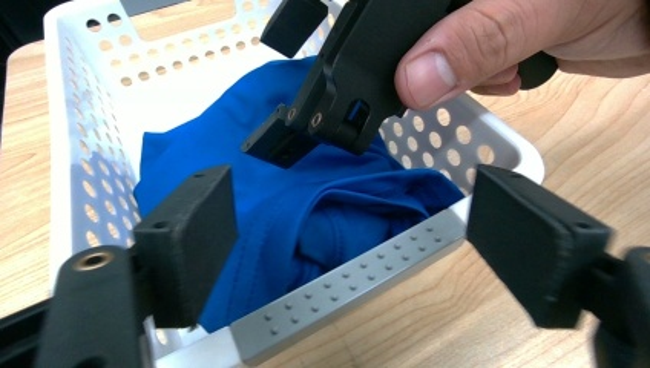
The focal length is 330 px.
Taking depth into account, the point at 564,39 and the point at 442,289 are 12 centimetres apart.
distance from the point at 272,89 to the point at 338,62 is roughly 11 centimetres
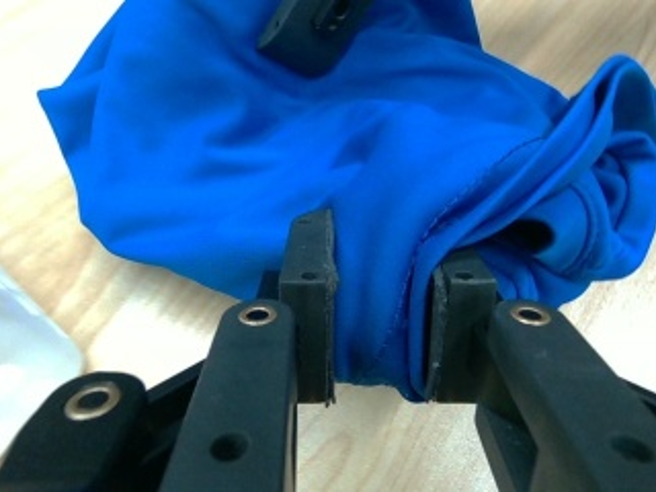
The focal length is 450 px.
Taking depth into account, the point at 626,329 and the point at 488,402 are 9 centimetres apart.
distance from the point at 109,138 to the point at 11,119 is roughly 14 centimetres
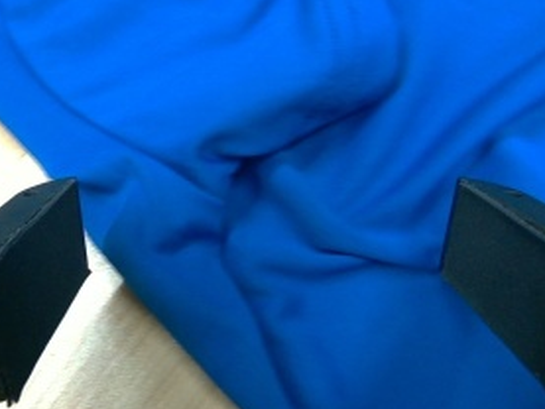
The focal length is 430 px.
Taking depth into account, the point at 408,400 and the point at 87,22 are 14 centimetres apart.
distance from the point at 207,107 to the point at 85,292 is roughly 6 centimetres
